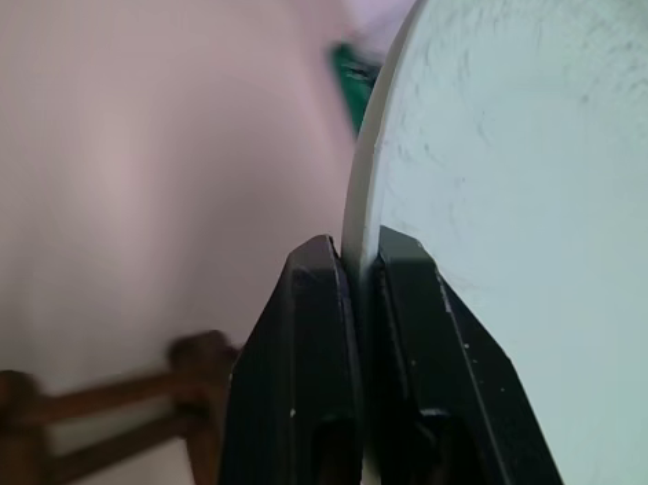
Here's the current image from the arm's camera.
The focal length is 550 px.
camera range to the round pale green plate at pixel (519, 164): 141 millimetres
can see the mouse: no
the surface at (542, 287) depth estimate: 143 millimetres
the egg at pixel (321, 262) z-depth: not in frame
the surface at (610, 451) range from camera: 153 millimetres
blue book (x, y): not visible
